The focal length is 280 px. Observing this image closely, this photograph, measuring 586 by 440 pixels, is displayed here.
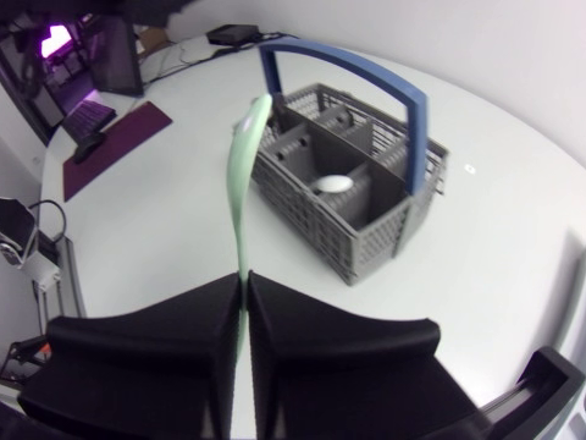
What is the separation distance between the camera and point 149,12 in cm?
9.6

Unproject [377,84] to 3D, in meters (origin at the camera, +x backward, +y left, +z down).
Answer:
(-0.182, -0.066, -0.097)

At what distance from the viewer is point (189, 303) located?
0.06 meters

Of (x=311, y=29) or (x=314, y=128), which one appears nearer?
(x=314, y=128)

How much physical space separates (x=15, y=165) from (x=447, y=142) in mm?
3095

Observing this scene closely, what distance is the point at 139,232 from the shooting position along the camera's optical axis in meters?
0.41

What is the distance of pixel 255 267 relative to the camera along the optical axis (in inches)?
13.61

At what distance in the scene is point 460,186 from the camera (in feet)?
1.20

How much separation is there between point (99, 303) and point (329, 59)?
17.40 inches

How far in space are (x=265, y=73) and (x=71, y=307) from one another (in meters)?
0.43

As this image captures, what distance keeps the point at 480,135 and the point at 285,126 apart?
379mm

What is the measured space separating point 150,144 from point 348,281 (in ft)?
1.73

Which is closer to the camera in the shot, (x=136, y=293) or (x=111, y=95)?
(x=136, y=293)

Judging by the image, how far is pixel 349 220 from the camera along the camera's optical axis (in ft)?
0.99

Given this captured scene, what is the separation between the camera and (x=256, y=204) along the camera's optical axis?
0.41 m

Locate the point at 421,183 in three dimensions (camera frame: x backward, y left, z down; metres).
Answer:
(-0.222, -0.113, -0.029)

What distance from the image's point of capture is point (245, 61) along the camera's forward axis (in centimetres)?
76.4

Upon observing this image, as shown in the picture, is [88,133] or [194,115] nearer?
[194,115]

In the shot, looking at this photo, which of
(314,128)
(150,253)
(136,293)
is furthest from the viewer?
(150,253)

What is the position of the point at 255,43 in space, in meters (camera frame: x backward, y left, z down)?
(-0.855, 0.113, -0.638)

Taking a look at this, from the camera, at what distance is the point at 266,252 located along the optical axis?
0.36 metres

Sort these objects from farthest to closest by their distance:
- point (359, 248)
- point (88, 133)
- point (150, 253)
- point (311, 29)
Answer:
1. point (311, 29)
2. point (88, 133)
3. point (150, 253)
4. point (359, 248)

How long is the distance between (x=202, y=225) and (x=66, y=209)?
0.40 metres
